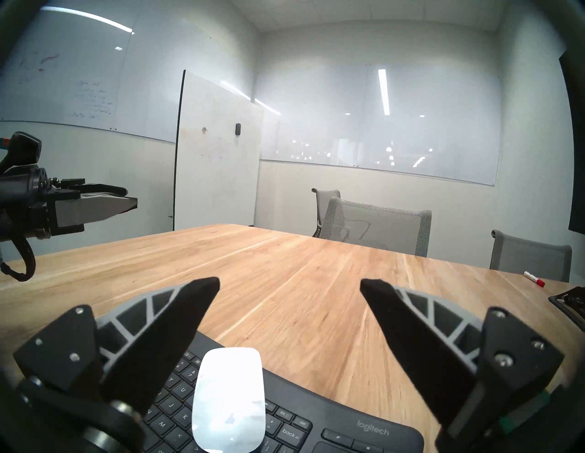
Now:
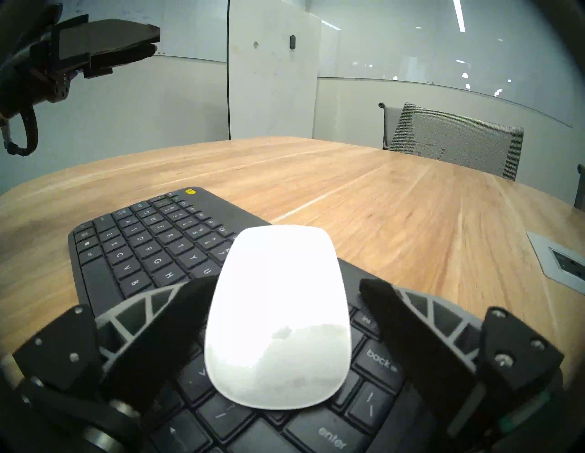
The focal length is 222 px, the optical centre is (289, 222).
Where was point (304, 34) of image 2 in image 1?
[249, 123]
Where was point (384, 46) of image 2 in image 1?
[316, 135]
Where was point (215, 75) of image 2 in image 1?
[164, 154]
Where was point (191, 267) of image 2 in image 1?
[168, 389]
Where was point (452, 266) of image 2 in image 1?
[349, 362]
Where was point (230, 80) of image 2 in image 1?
[178, 161]
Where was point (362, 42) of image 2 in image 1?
[298, 132]
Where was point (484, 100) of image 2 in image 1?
[405, 177]
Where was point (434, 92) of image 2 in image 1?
[359, 174]
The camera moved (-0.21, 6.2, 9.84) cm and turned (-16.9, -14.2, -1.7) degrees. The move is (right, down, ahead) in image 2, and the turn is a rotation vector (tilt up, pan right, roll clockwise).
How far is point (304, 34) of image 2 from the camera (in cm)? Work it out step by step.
Same point in image 1: (249, 123)
Lens distortion: too large to triangulate
Estimated depth: about 209.3 cm
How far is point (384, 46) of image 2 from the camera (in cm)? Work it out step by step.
Same point in image 1: (316, 135)
Lens distortion: too large to triangulate
Estimated depth: about 208.5 cm
